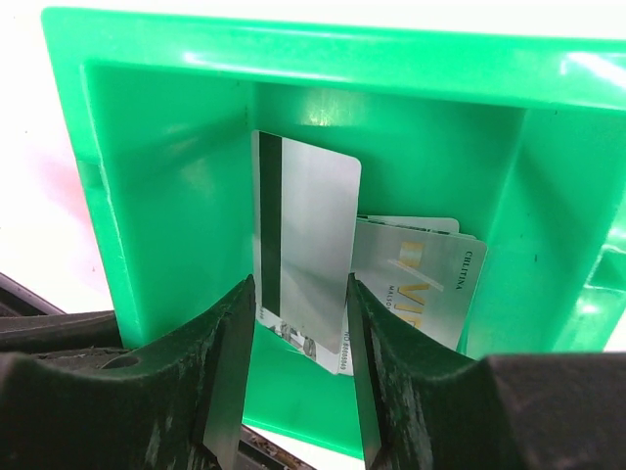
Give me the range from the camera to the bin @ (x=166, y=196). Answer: 11.1 centimeters
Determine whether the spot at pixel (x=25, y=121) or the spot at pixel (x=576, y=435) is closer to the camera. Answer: the spot at pixel (x=576, y=435)
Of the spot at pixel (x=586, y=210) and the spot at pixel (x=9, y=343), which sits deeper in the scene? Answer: the spot at pixel (x=9, y=343)
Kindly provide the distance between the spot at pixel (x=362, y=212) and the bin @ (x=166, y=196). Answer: 7.6 centimeters
